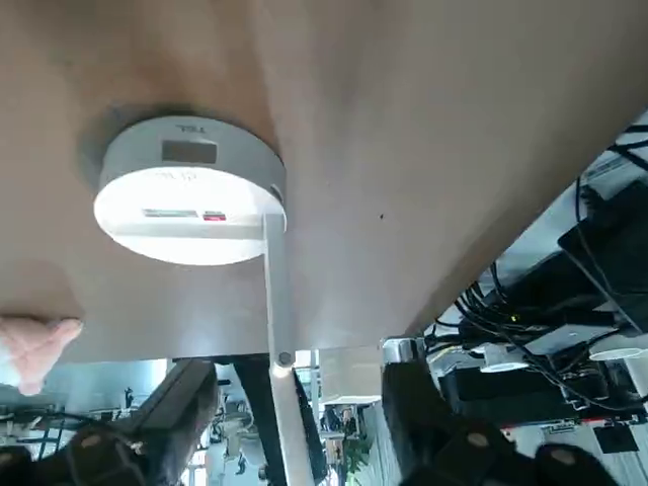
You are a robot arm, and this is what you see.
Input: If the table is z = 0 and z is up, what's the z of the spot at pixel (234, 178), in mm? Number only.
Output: 35
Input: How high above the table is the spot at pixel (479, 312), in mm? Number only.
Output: 24
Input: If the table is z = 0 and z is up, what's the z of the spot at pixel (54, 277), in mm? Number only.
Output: 0
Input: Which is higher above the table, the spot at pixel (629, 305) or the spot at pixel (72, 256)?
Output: spot at pixel (629, 305)
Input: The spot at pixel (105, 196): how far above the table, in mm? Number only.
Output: 34
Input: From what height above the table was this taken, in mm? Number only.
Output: 173
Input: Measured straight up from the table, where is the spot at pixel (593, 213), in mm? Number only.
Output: 16
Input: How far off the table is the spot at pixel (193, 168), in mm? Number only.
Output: 35
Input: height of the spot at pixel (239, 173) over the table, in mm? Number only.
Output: 33
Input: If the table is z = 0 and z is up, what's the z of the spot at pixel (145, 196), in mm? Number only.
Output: 34
